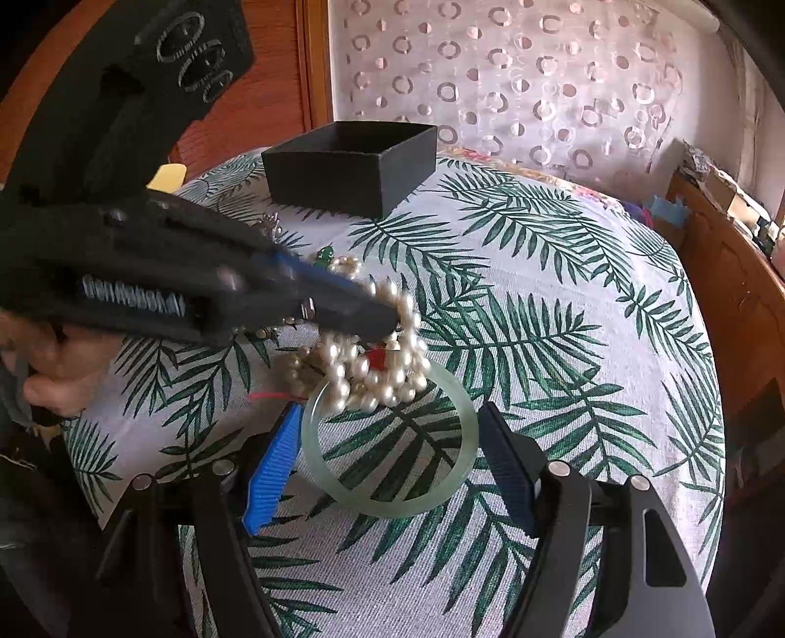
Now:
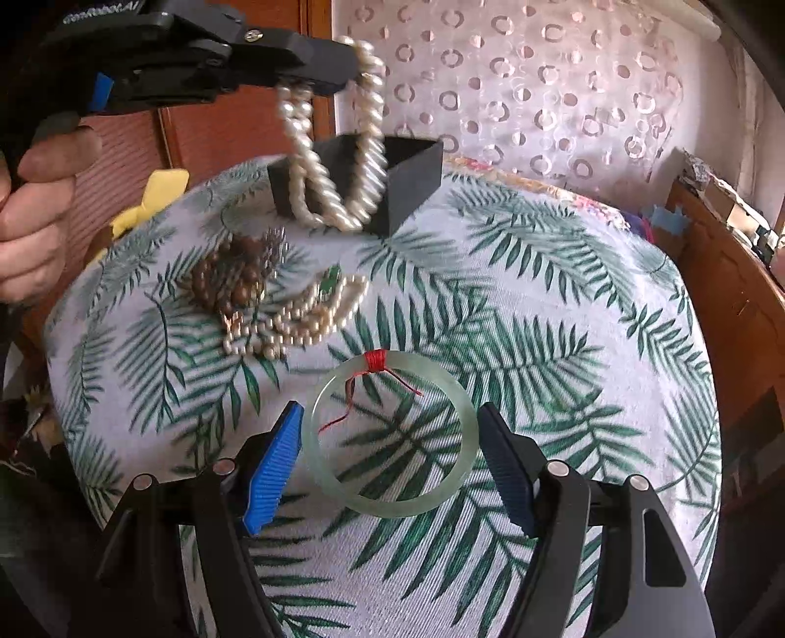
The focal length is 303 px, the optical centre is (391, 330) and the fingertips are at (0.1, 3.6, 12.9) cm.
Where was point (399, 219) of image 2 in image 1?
[392, 202]
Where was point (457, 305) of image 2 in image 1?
[450, 283]
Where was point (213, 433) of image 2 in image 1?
[204, 412]
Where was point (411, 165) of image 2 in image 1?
[404, 148]
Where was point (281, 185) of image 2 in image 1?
[275, 171]
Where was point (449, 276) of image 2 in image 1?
[442, 255]
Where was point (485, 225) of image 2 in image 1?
[480, 207]
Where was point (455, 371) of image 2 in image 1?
[446, 346]
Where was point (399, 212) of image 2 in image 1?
[392, 194]
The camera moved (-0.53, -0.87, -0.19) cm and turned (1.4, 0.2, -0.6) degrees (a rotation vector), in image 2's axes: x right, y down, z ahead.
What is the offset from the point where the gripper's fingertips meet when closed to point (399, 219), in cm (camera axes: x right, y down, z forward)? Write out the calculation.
Same point in image 1: (392, 202)
Lens distortion: small
Corrected for the turn = (392, 202) rotated by (-1.4, -0.2, 0.6) degrees = (392, 211)
Parallax in y = 211 - 219 = -8 px, too small to triangulate
Depth by eye ≈ 23.8 cm
Right of the camera ≈ 0.6 cm
Down from the camera ≈ -9.2 cm
From the fingertips = (right, down, depth) - fingertips = (0.6, -9.2, 23.8) - (0.1, 3.6, 12.9) = (0.5, -12.8, 10.9) cm
If I closed now, would that point be between the fingertips? no
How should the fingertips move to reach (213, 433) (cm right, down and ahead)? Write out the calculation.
Same point in image 1: (204, 412)
Lens distortion: too large to triangulate
Depth by eye ≈ 12.8 cm
Right of the camera ≈ -9.0 cm
Down from the camera ≈ 5.2 cm
From the fingertips = (right, down, depth) - fingertips = (-9.0, 5.2, 12.8) - (0.1, 3.6, 12.9) = (-9.1, 1.6, -0.1) cm
If I closed now, would that point be between the fingertips? no
